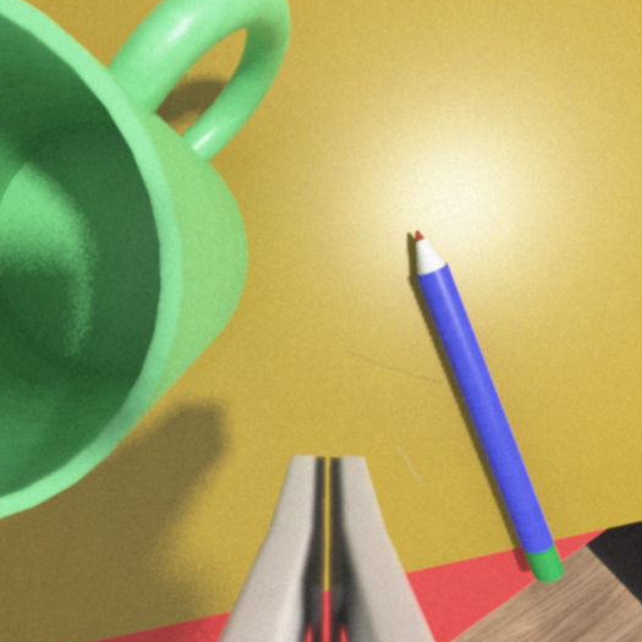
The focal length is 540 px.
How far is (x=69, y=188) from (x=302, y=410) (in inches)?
4.14

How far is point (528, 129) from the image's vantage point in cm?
17.7

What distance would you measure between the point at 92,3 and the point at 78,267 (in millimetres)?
82

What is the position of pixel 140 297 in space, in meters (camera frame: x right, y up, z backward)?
(-0.059, 0.008, -0.176)

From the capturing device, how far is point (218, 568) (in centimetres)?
19.5

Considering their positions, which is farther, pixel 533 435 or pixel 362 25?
pixel 533 435

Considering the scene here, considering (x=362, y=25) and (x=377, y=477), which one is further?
(x=377, y=477)

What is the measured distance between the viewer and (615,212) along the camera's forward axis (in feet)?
0.60

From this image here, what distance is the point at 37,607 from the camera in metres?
0.19

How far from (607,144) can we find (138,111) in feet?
0.52

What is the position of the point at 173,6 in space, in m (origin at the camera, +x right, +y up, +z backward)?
(-0.024, 0.051, -0.087)

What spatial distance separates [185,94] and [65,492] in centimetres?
14.2

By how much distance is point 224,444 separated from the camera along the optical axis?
188mm

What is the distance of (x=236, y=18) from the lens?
0.09 meters

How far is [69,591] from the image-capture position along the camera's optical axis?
0.19 m

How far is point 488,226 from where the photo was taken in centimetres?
18.1

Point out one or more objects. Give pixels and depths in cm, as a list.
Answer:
- mug [100,226]: 17.3 cm
- marker [486,411]: 17.9 cm
